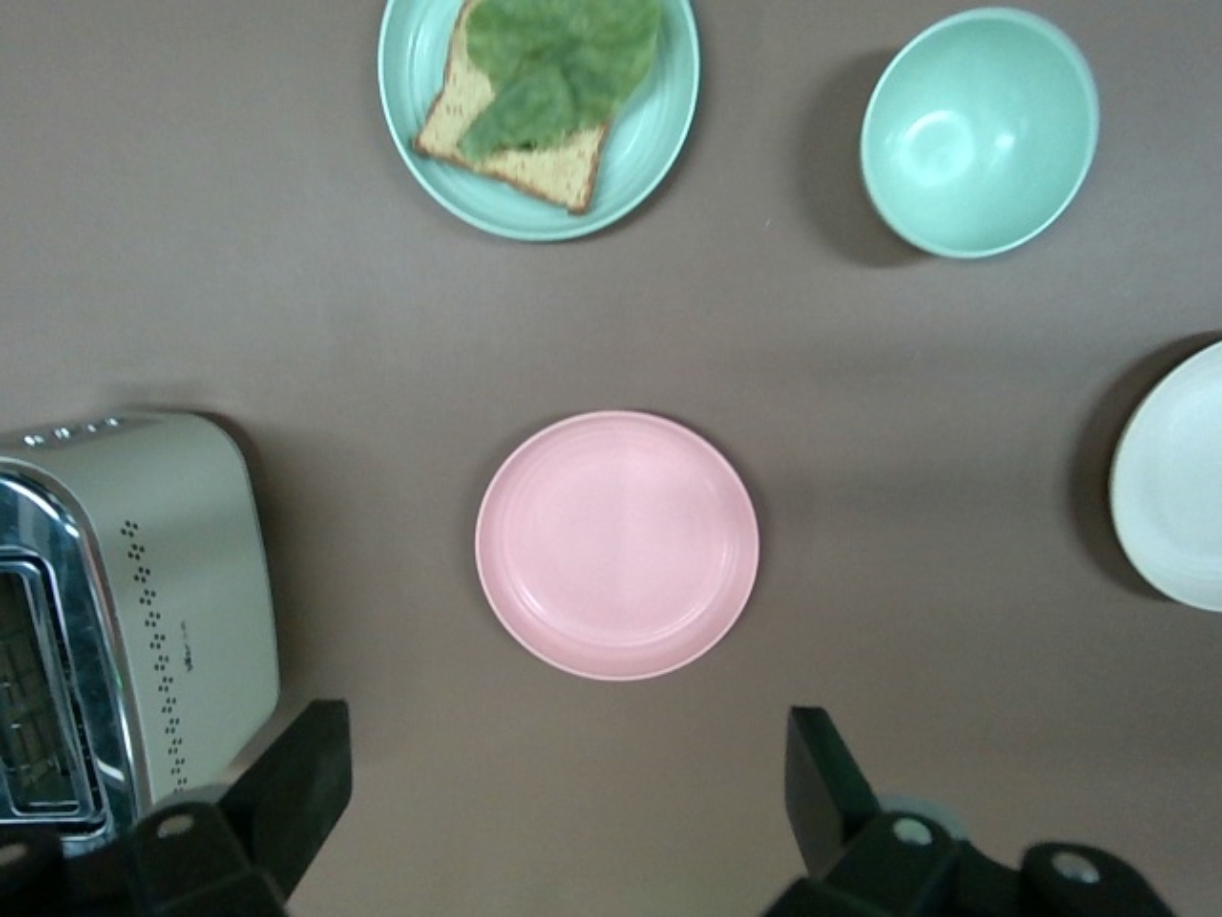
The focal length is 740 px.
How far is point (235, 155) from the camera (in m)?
0.49
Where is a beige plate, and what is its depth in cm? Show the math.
Location: (1175, 480)
Endpoints: (1165, 377), (1165, 595)
Size in pixels = 595 - 377 = 218 px
True size ≈ 14.9 cm
Distance = focal length · true size / size in pixels = 740 · 14.9 / 218 = 50.6 cm
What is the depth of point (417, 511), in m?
0.54
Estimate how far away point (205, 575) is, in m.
0.46
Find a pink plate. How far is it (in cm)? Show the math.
Location: (615, 545)
Endpoints: (476, 546), (758, 546)
Size in pixels = 758 - 476 = 282 px
True size ≈ 20.2 cm
Distance = focal length · true size / size in pixels = 740 · 20.2 / 282 = 53.0 cm
